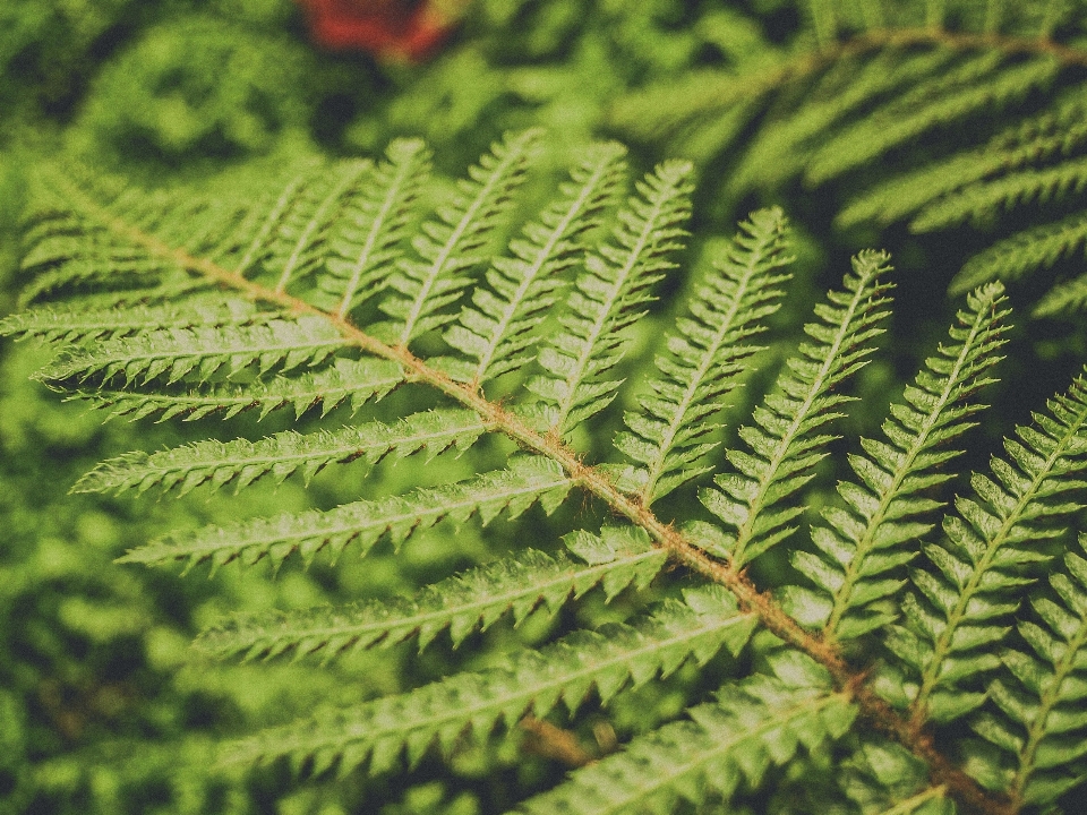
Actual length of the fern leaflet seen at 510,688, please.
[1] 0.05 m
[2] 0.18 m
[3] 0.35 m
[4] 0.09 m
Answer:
4
